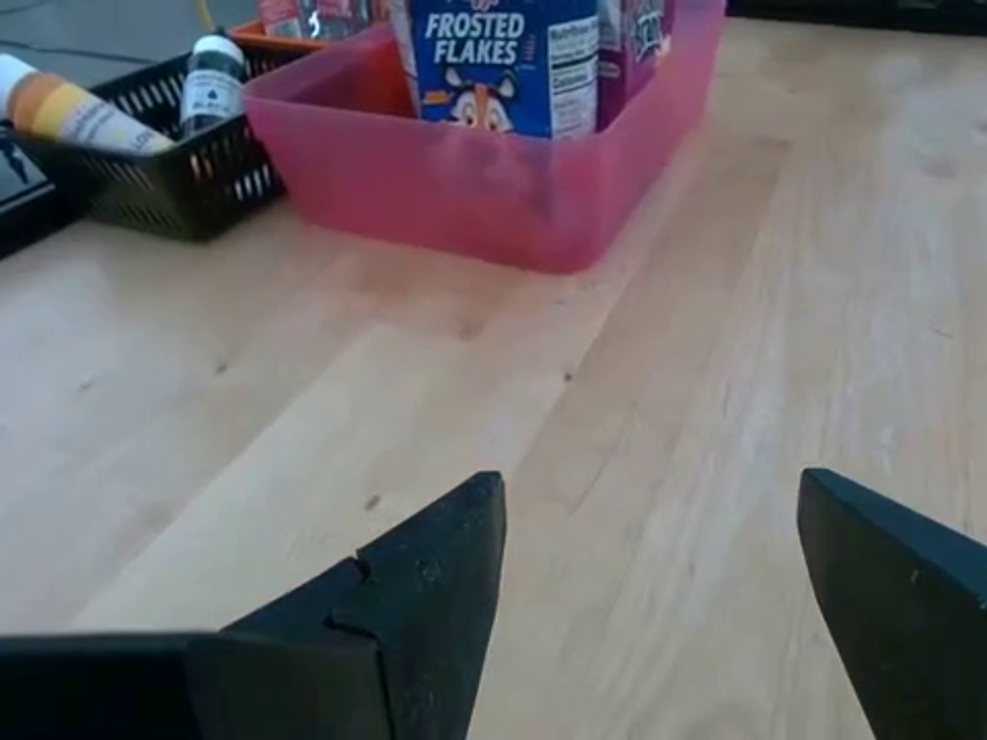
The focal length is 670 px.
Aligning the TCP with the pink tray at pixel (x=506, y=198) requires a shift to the left.
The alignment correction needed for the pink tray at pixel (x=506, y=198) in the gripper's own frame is 0.046 m to the left and 0.030 m up.
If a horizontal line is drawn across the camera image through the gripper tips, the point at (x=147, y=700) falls below it.
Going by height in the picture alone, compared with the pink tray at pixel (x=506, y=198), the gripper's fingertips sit lower.
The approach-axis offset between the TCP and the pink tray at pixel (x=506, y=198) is 0.199 m.
